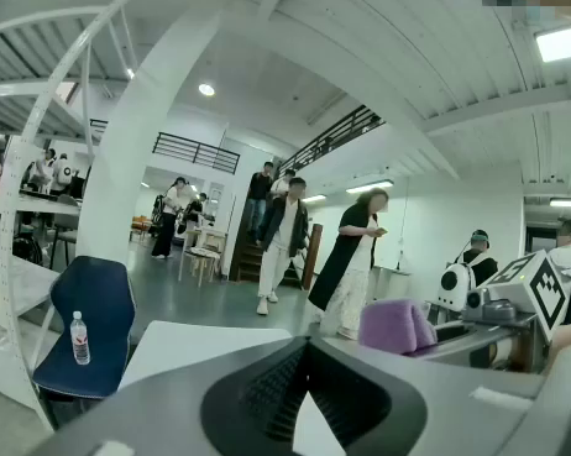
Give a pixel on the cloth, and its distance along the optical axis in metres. (398, 326), 0.11m
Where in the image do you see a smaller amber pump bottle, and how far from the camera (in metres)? can't see any smaller amber pump bottle
